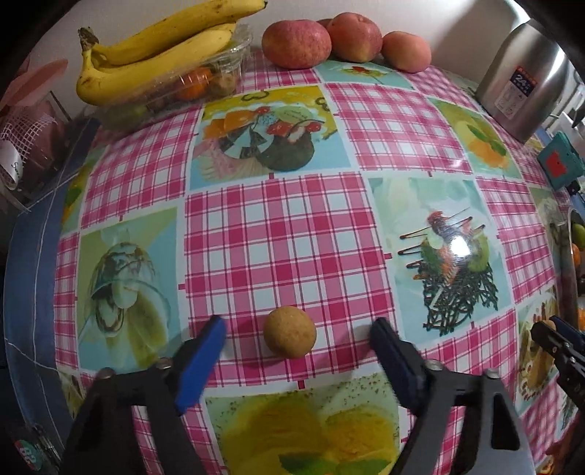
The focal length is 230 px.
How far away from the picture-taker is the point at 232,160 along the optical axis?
0.146 meters

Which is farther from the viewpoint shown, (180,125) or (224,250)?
(180,125)

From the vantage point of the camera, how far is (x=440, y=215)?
13.9 cm

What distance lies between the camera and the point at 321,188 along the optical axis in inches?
5.54

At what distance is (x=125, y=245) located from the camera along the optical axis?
0.130 m

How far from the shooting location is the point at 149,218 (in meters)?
0.135

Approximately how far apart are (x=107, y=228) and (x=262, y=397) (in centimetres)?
17.0

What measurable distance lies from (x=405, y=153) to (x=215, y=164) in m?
0.147

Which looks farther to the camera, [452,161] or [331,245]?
[452,161]

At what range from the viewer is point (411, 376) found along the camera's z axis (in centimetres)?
6.3

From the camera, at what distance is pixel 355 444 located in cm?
9.8

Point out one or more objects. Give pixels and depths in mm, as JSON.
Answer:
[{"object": "small round tan fruit", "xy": [290, 331], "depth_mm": 97}]

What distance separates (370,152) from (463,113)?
18.8cm

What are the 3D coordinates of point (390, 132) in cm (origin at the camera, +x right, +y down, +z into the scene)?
(7.9, -10.6, 15.7)

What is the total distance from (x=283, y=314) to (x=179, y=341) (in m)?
0.070

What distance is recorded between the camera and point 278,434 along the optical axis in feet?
0.330

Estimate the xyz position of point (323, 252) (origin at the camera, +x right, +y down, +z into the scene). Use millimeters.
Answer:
(16, -3, 130)

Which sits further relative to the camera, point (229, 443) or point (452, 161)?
point (452, 161)
